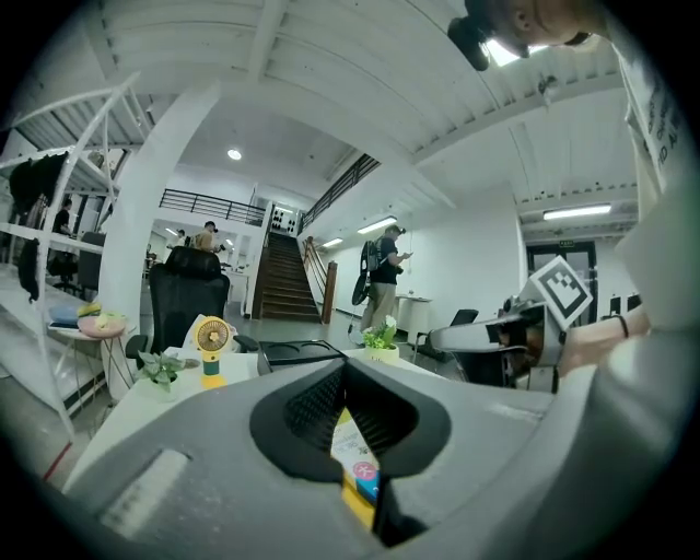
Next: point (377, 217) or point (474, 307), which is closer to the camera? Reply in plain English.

Point (474, 307) is nearer.

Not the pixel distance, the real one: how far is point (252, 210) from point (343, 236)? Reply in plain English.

The distance is about 14.4 feet.

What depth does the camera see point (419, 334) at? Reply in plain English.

About 6.0 feet.

